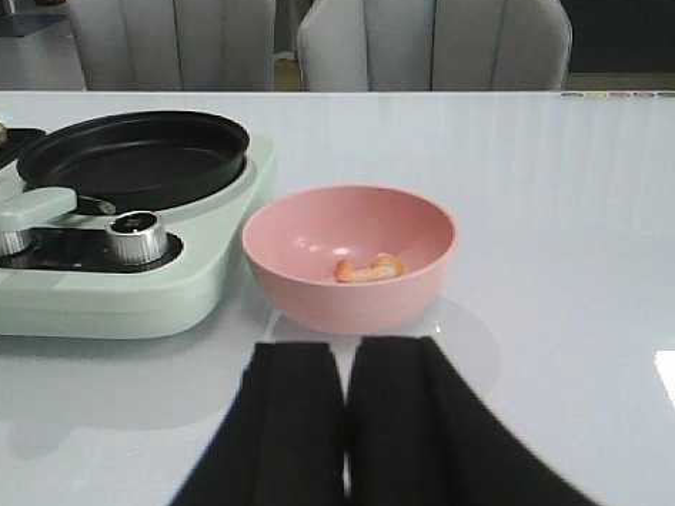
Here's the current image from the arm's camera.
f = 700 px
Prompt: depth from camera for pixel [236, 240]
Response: about 0.439 m

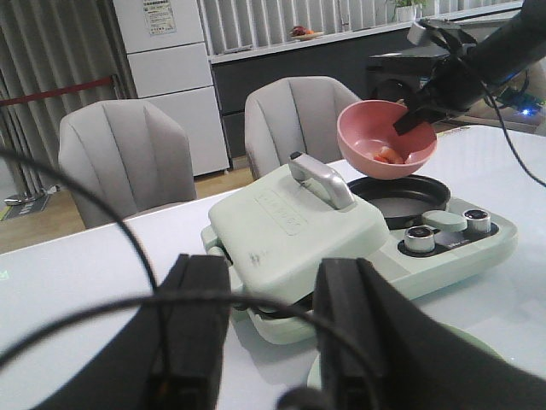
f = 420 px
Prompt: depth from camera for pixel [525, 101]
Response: about 0.511 m

